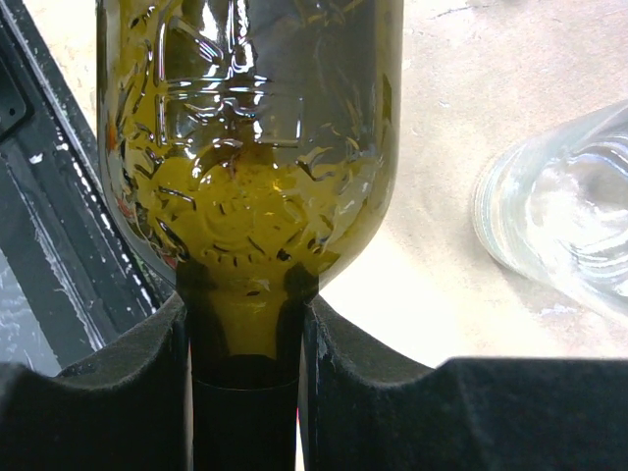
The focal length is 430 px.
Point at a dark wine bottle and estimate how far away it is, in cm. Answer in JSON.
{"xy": [250, 83], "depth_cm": 9.0}
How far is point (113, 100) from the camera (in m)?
0.10
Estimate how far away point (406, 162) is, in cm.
29.0
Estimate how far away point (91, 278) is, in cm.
36.5
